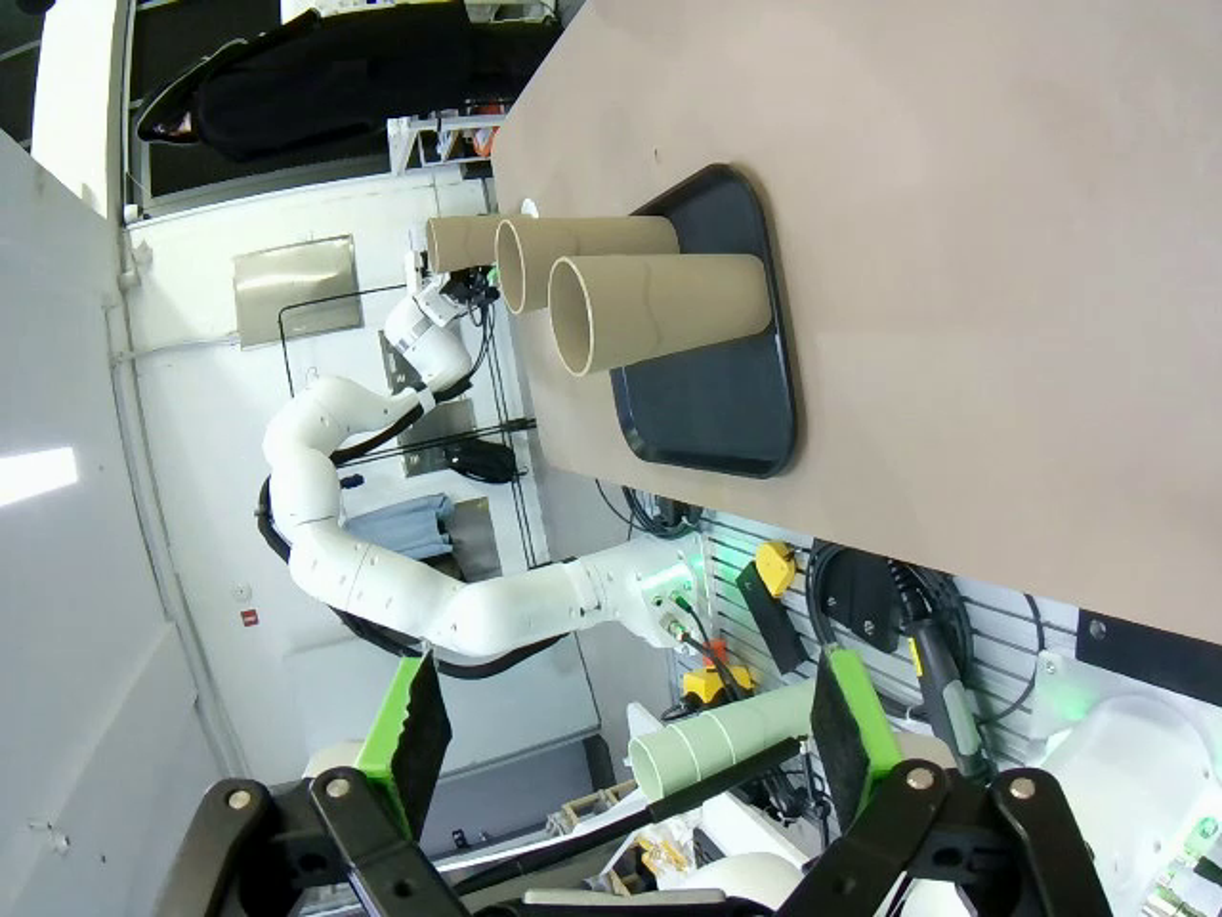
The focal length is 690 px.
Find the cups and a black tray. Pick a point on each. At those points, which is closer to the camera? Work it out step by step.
Cups: pixel (650, 308), depth ≈ 46.6 cm
Black tray: pixel (736, 409), depth ≈ 60.6 cm
Compare the depths: 46.6 < 60.6
Closer to the camera: cups
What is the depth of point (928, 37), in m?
0.31
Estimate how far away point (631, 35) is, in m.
0.61
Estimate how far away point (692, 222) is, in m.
0.59
